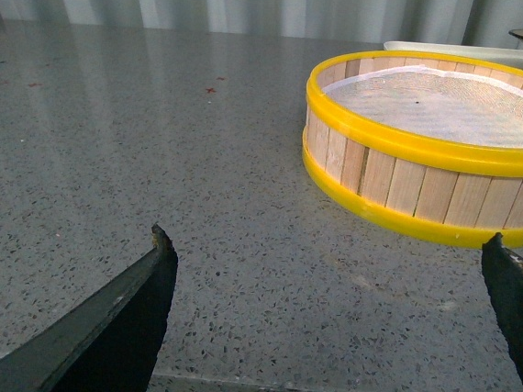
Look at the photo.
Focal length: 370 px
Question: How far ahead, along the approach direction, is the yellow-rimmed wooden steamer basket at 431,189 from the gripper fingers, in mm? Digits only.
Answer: 98

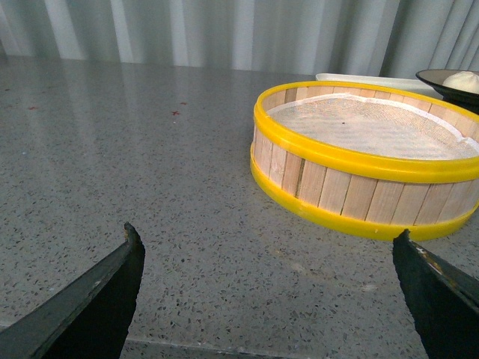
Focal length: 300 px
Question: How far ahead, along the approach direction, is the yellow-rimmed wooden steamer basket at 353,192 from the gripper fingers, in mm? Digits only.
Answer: 100

